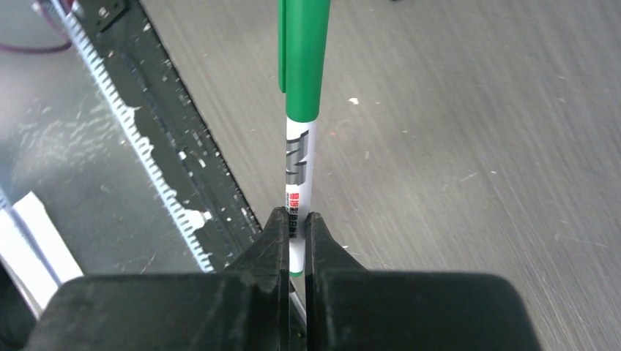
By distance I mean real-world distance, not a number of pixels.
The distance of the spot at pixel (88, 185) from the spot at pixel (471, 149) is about 0.577 m.
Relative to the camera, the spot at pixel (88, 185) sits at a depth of 0.526 m.
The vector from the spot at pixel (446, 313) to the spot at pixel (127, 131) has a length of 0.535 m.
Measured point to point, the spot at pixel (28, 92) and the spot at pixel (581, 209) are 0.790 m apart.
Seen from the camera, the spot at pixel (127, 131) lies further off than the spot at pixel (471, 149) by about 0.133 m.
